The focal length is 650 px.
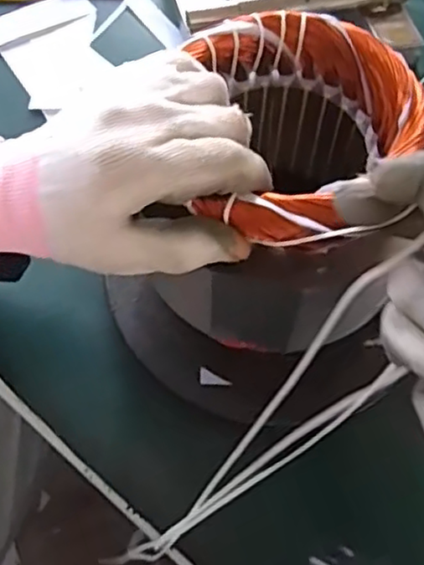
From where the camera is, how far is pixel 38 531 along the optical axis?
1.03 m

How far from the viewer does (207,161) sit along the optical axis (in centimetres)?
24.4

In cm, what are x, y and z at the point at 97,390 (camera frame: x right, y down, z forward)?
(-6.4, 5.9, 38.5)

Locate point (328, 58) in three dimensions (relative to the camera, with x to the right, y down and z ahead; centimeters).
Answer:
(6.0, -11.5, 32.0)

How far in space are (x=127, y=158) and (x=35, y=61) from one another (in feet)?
0.94

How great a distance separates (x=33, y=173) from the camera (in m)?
0.27

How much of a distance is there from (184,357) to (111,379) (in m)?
0.05

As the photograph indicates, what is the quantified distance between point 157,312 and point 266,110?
129 millimetres

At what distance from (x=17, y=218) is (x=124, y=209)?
55mm

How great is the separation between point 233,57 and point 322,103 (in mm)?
55

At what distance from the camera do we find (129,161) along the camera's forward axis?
0.24 meters

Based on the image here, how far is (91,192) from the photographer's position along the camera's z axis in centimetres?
25.5

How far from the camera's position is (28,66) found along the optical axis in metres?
0.48

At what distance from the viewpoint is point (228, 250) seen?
260 mm

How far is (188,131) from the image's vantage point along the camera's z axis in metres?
0.25

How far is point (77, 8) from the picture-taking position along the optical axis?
50.0 centimetres

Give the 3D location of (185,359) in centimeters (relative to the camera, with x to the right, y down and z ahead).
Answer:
(-1.4, 4.0, 36.8)
